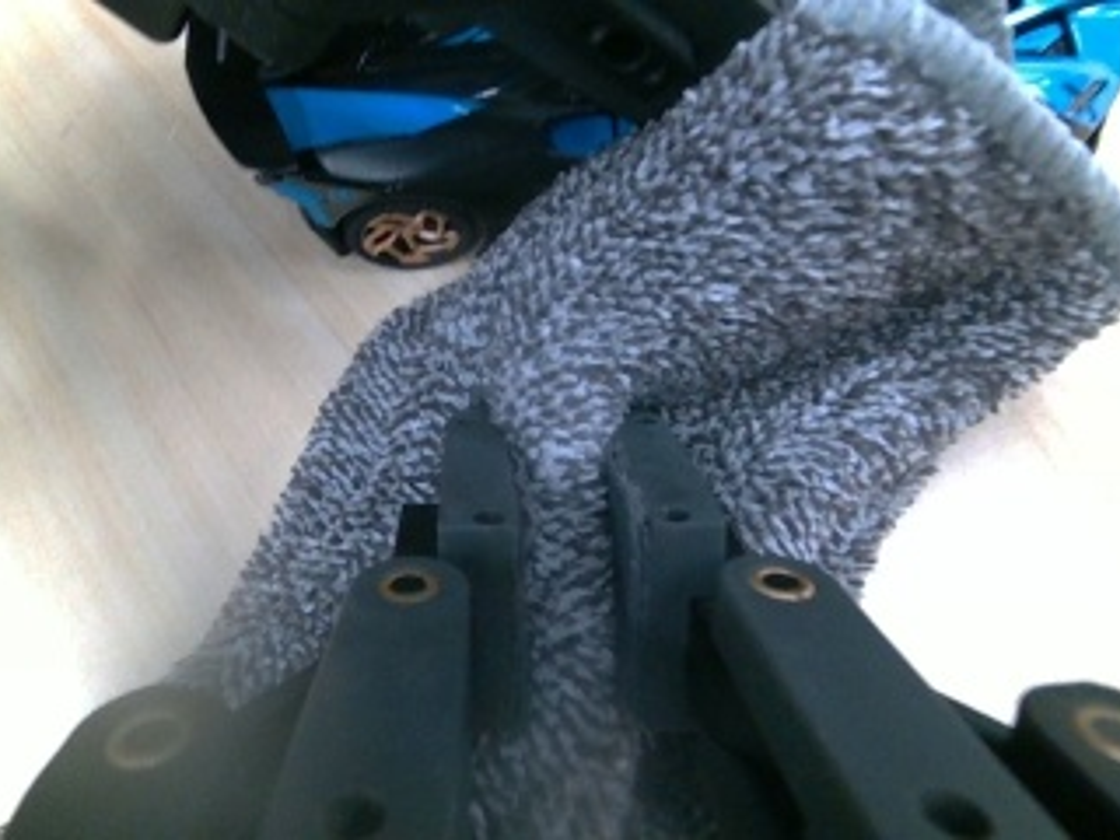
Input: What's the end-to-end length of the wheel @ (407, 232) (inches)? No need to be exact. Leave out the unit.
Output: 1
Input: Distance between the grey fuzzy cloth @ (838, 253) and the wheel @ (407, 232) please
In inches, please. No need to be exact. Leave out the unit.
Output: 3
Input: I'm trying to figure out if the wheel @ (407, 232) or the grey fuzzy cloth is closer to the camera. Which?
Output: grey fuzzy cloth
